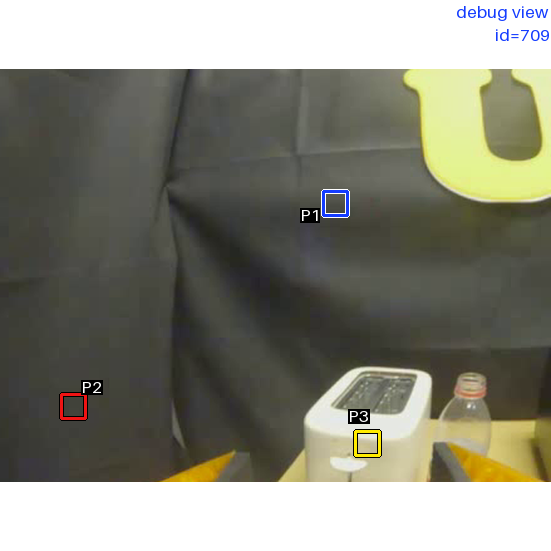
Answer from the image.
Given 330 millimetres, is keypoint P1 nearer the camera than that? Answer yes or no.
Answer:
No.
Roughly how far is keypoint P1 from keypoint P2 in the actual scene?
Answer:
Approx. 643 millimetres.
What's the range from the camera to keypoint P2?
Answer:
Approx. 609 millimetres.
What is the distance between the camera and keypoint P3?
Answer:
Approx. 388 millimetres.
